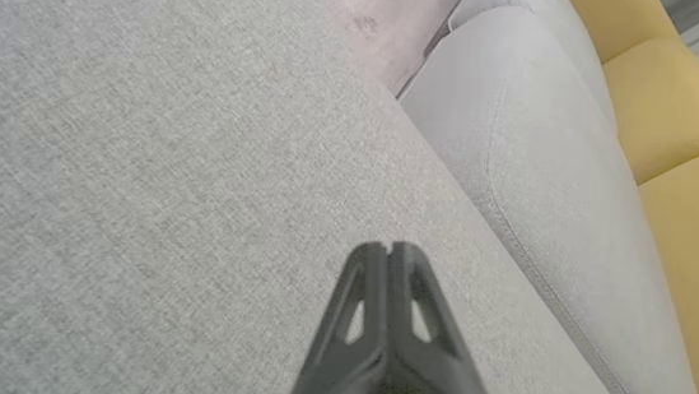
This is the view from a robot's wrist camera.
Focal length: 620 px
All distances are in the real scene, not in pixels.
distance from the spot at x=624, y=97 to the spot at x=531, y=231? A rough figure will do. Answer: Roughly 1792 mm.
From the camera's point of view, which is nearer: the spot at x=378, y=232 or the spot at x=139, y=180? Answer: The spot at x=139, y=180.
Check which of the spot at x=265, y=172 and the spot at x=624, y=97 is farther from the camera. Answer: Probably the spot at x=624, y=97.
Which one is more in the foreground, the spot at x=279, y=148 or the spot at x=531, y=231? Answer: the spot at x=279, y=148
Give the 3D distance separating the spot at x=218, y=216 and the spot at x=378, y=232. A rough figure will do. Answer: Estimated: 94 mm.
